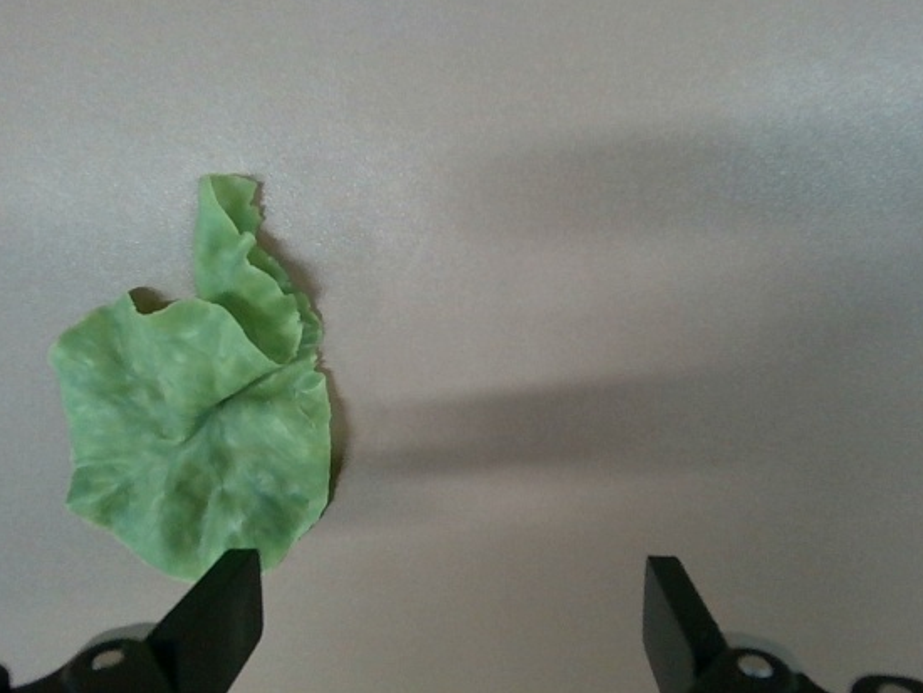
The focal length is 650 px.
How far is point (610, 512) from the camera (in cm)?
24.8
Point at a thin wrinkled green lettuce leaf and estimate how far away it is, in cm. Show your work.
Location: (197, 405)
Edges: (61, 394), (315, 364)
Size in pixels = √((315 - 61)² + (394 - 364)²) = 256 px
Physical size ≈ 9.1 cm
Distance from the camera = focal length · physical size / size in pixels = 650 · 9.1 / 256 = 23.1 cm
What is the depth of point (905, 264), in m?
0.226
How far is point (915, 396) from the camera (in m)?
0.237
